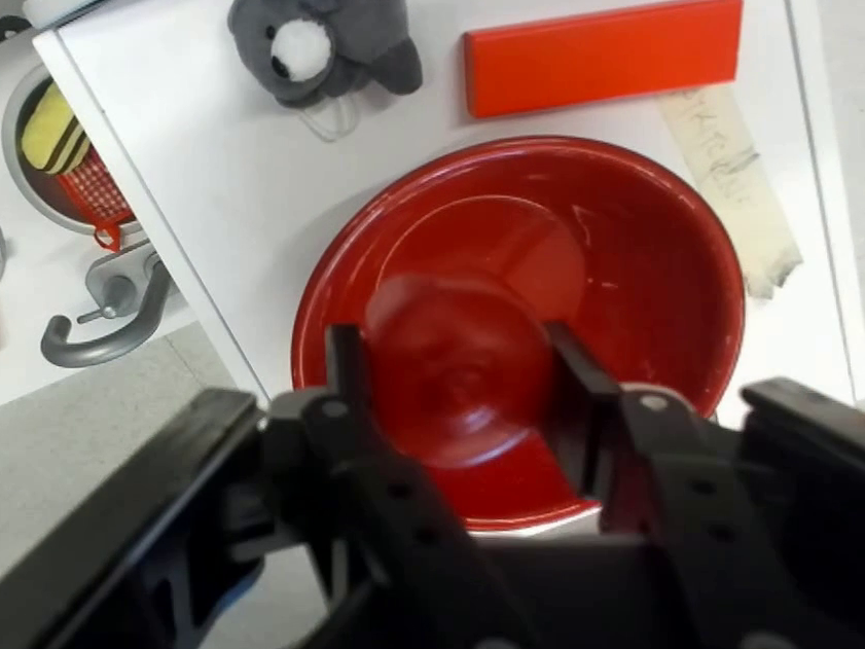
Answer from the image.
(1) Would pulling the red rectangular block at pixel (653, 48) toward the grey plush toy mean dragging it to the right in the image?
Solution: no
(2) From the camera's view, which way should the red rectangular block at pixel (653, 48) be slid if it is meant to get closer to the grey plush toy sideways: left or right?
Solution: left
